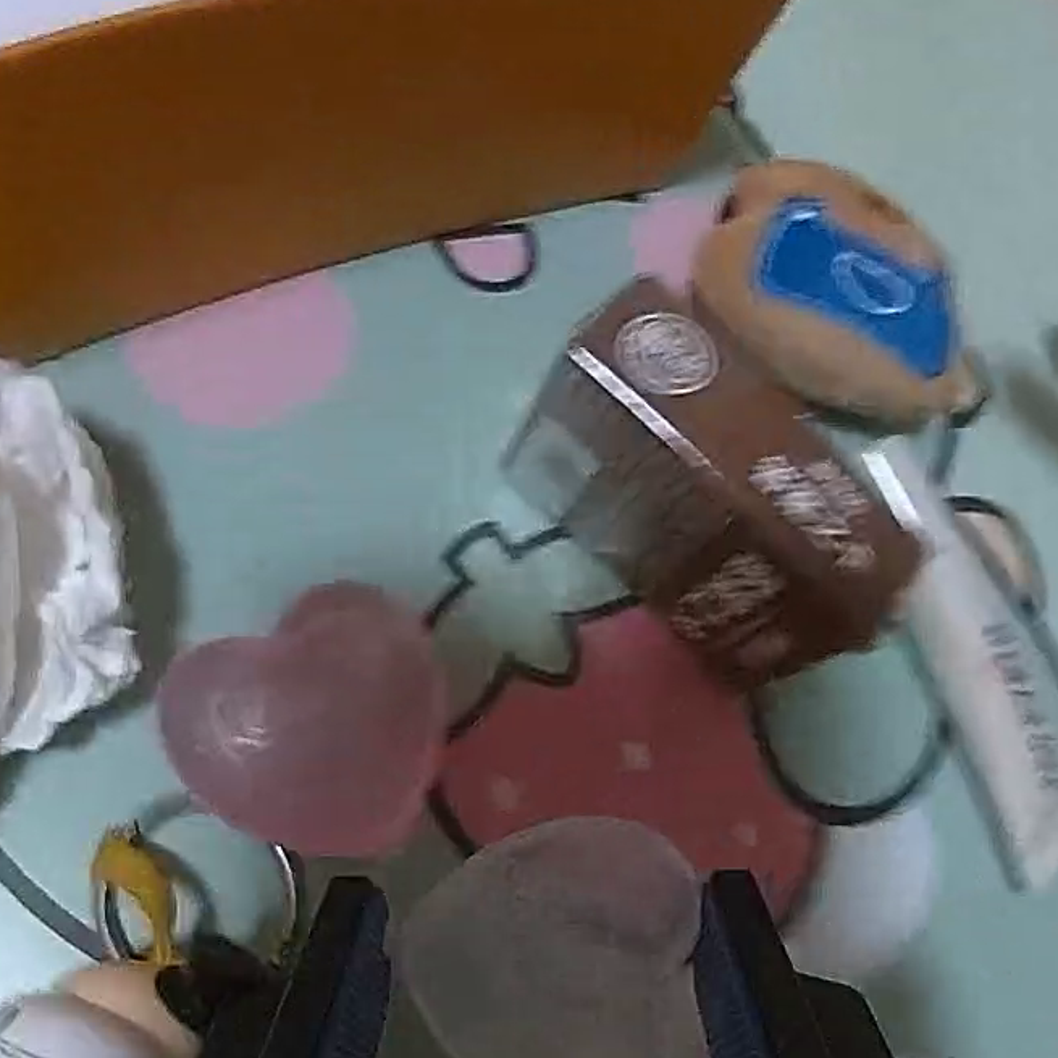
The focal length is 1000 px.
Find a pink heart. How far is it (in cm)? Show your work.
Position in the image: (302, 734)
Edge pixels: (194, 796), (441, 676)
Apparent span = √((441 - 194)² + (796 - 676)²) = 275 px
Physical span ≈ 3.9 cm
Distance = focal length × physical span / apparent span = 1000 × 3.9 / 275 = 14.2 cm
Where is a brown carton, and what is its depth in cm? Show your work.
Position in the image: (663, 449)
Edge pixels: (562, 359), (868, 642)
Apparent span = √((868 - 562)² + (642 - 359)²) = 417 px
Physical span ≈ 5.7 cm
Distance = focal length × physical span / apparent span = 1000 × 5.7 / 417 = 13.7 cm
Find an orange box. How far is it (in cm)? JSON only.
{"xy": [204, 92], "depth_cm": 10.7}
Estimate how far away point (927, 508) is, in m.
0.185
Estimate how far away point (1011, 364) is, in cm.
21.6
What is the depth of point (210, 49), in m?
0.100
